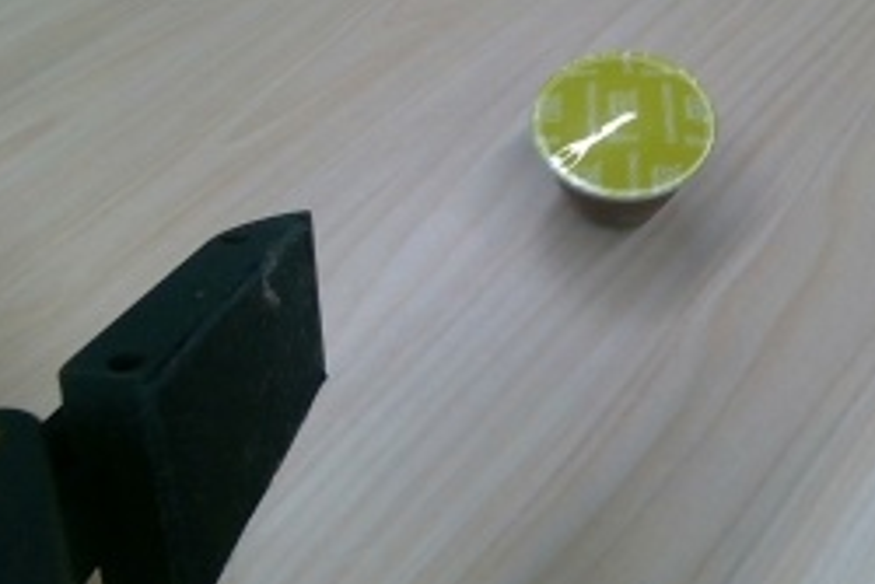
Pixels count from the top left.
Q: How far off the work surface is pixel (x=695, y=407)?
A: 0 mm
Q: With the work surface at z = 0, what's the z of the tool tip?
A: 107 mm
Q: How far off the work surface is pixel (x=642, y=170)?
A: 33 mm
